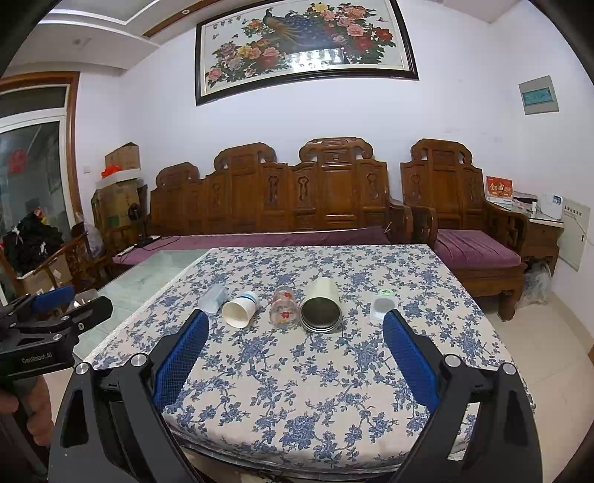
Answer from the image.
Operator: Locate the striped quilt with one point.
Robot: No striped quilt in view, so I can't say.
Operator: Find a small frosted cup and give the pixel.
Robot: (382,305)
Operator: What is the depth value of point (351,193)? [centimetres]
Robot: approx. 151.2 centimetres
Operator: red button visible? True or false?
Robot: false
Operator: Point to a cream steel tumbler.
Robot: (321,304)
Operator: When you look at this photo, can you tell me which of the two, point (200,75) or the white paper cup, is positioned farther away from the camera that took it?
Robot: point (200,75)
Operator: Pick the nearer of point (141,215) and point (437,108).
Robot: point (437,108)
